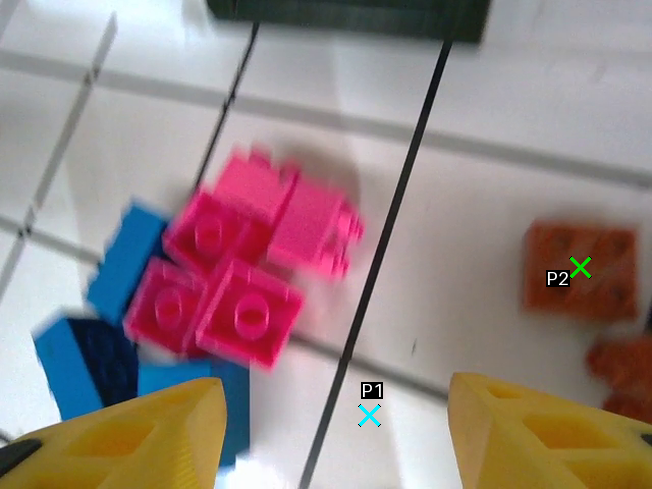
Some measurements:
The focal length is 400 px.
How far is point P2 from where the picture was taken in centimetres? 12.9 centimetres
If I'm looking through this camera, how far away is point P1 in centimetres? 15.9 centimetres
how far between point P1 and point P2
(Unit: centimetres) 9.3 centimetres
